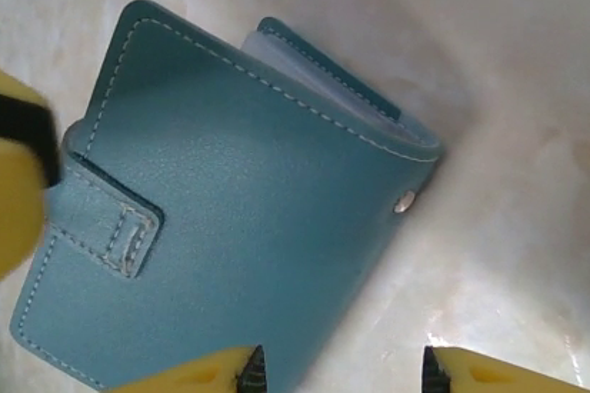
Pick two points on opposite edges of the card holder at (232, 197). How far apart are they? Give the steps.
Real span: about 8.0 cm
Edges: (65, 135), (351, 299)
Span in pixels = sqrt((351 - 65)^2 + (299 - 135)^2) = 330 px
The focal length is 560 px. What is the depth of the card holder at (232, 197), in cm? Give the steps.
Depth = focal length * real span / span in pixels = 560 * 8.0 / 330 = 13.6 cm
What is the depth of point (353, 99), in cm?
15.3
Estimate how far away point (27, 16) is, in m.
0.32
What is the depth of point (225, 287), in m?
0.14
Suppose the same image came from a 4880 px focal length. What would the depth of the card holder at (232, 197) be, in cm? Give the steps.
Depth = focal length * real span / span in pixels = 4880 * 8.0 / 330 = 118.3 cm
